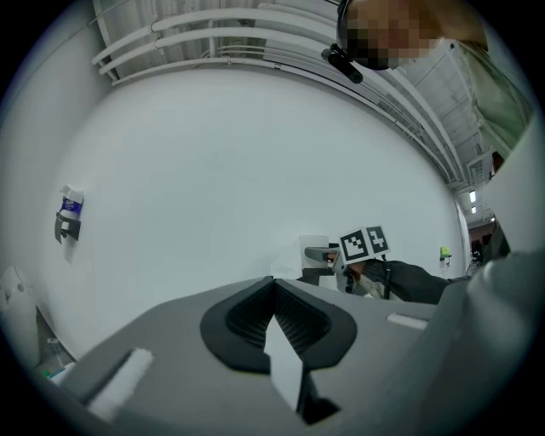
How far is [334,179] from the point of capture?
1.698 ft

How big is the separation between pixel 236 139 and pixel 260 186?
0.25 m

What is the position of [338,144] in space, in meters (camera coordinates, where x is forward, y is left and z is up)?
(0.588, -0.347, 0.394)

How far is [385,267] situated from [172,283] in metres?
0.56

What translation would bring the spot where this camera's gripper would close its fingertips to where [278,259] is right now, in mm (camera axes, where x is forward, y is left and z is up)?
(284, -7, -77)

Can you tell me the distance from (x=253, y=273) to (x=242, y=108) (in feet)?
2.55

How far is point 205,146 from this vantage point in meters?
0.45

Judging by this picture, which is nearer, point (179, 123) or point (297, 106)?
point (179, 123)

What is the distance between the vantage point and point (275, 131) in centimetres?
53.3

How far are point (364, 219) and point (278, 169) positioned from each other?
0.43m

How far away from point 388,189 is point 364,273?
0.66 m

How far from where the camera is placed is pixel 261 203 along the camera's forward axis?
0.43 meters

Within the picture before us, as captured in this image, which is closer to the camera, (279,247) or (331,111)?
(279,247)

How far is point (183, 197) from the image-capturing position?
15.29 inches

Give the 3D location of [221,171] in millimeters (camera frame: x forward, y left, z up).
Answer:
(436, 188, 170)

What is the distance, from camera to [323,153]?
54.6 cm

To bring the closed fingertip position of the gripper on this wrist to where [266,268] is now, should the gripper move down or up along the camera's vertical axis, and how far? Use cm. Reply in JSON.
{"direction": "down", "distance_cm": 10.5}

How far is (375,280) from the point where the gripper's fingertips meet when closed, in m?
0.21

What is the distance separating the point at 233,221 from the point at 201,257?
151 millimetres

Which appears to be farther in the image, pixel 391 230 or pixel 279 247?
pixel 391 230

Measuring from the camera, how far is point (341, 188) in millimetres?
513

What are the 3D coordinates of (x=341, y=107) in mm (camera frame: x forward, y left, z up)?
(725, -510, 834)

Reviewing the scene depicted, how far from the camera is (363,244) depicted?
0.22m

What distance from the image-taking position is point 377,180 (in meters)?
0.58

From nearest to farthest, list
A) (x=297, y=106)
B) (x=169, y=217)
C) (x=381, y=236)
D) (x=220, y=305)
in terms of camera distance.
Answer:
(x=220, y=305)
(x=381, y=236)
(x=169, y=217)
(x=297, y=106)

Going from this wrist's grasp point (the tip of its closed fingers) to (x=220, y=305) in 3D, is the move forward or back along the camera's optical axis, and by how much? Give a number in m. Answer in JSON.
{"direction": "back", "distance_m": 0.049}

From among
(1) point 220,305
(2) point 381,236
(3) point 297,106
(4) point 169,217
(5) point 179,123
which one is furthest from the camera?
(3) point 297,106
